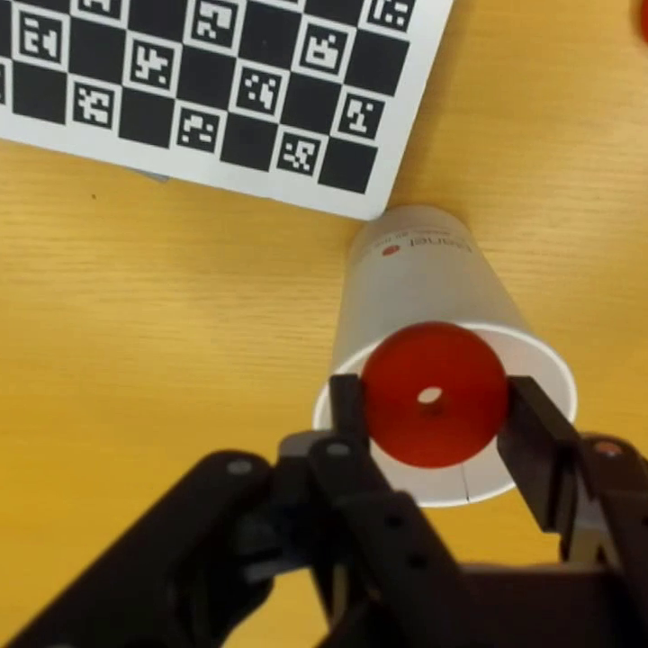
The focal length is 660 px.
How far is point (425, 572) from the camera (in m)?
0.086
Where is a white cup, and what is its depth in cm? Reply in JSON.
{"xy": [421, 275], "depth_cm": 22.0}
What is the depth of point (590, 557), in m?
0.106
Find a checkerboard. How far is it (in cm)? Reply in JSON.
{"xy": [241, 95], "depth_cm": 25.0}
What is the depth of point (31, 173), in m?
0.290
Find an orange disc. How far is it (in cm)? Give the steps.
Position in the image: (433, 370)
Endpoints: (429, 322), (442, 467)
Size in pixels = sqrt((442 - 429)**2 + (467 - 322)**2) = 146 px
Real size ~ 3.7 cm
Depth = focal length * real size / size in pixels = 660 * 3.7 / 146 = 16.7 cm
